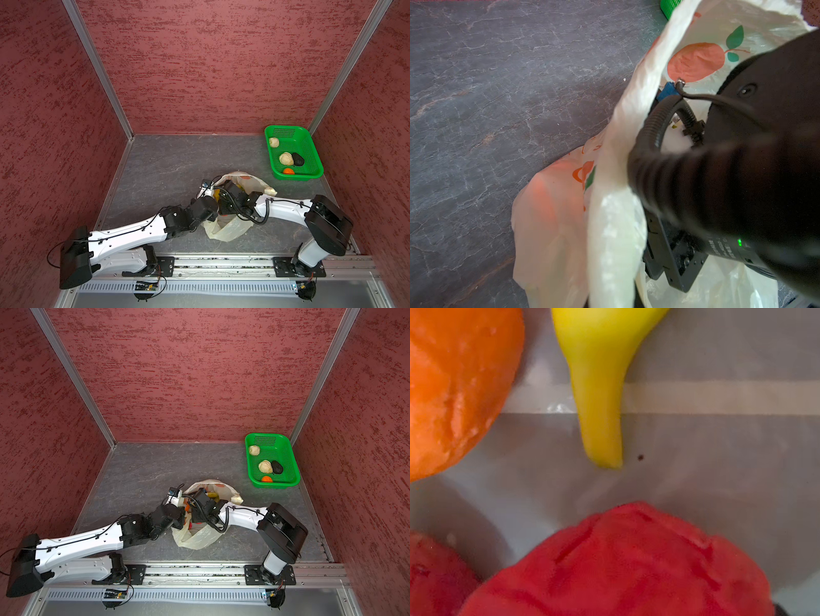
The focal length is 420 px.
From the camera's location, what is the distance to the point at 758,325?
0.107 meters

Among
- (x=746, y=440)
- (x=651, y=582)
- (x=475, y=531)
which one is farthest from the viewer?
(x=475, y=531)

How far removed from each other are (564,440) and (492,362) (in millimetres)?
38

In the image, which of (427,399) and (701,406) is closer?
(427,399)

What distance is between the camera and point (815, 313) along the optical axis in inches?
4.02

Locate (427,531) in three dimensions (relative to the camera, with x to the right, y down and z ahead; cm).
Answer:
(-6.7, 2.2, 15.4)

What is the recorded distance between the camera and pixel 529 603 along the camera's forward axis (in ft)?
0.260

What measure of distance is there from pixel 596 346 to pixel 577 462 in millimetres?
40

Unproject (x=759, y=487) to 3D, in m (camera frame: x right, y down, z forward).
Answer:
(0.038, 0.005, 0.115)

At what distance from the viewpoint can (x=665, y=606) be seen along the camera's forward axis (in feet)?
0.260

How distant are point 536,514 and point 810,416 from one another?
0.085m

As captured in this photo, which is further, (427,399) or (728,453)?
(728,453)

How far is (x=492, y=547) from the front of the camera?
0.481 feet

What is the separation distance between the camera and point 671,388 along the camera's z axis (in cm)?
11.7

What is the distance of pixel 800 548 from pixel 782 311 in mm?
57

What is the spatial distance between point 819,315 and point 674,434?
0.047 metres

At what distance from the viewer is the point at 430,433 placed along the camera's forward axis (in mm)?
95

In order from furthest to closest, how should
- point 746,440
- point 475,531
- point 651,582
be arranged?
point 475,531
point 746,440
point 651,582

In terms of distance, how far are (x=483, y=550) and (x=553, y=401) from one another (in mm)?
54

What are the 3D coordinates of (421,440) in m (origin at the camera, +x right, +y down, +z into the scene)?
(-0.044, -0.005, 0.096)

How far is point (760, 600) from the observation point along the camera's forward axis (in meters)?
0.088

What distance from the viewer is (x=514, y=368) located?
4.33 inches
